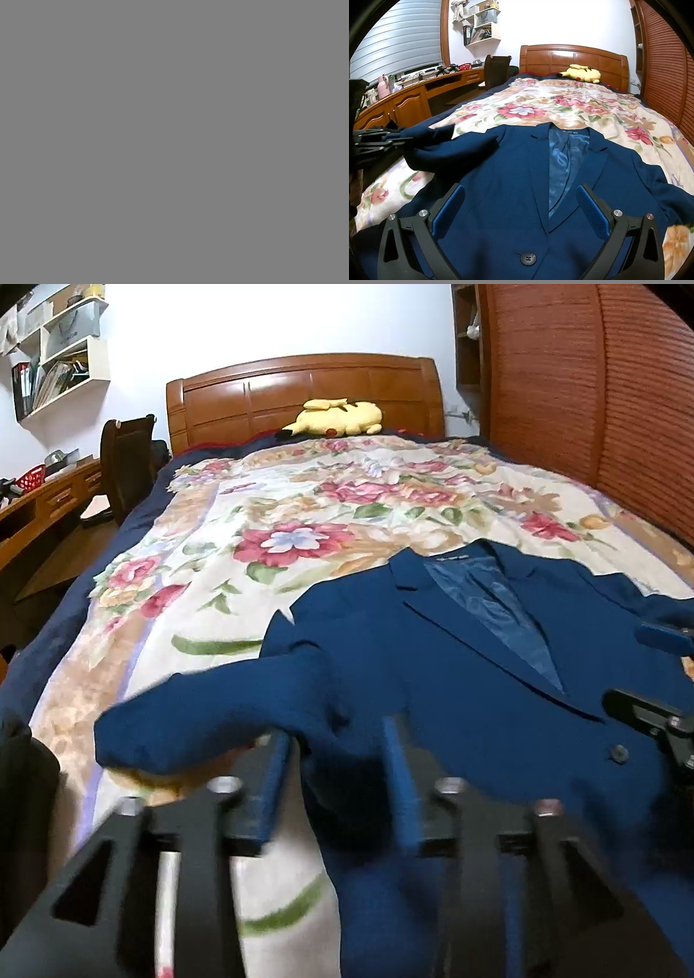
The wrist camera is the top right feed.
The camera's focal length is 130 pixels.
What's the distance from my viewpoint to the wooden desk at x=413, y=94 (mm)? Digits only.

782

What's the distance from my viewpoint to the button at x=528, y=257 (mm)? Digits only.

112

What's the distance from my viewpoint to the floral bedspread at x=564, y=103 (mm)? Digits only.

672

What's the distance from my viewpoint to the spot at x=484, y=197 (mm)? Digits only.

202

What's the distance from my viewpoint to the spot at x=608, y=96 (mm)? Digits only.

849

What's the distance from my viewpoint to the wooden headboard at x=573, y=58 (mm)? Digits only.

1212

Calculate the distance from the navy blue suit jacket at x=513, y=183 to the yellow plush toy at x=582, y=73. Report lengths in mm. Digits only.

1358

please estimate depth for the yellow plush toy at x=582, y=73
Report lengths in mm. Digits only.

1118

